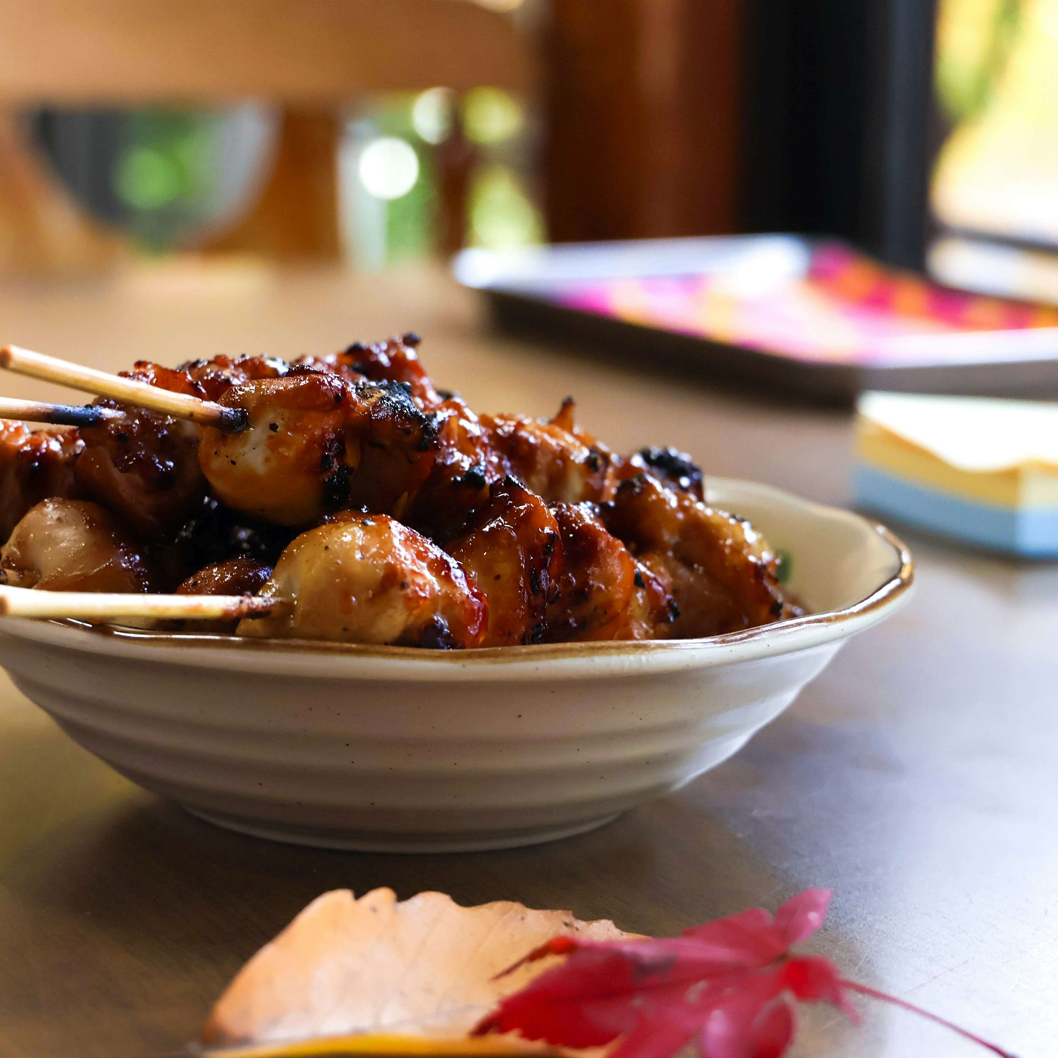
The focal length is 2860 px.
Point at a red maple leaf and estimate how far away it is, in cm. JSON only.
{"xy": [689, 1001], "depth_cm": 47.7}
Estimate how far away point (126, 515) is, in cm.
55.0
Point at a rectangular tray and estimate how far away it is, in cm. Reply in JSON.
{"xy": [754, 364], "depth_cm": 103.7}
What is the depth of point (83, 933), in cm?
52.8
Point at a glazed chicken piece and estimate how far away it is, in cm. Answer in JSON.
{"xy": [370, 589], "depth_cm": 51.4}
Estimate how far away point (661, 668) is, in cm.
51.8
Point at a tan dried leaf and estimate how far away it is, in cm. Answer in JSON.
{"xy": [386, 979], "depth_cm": 48.1}
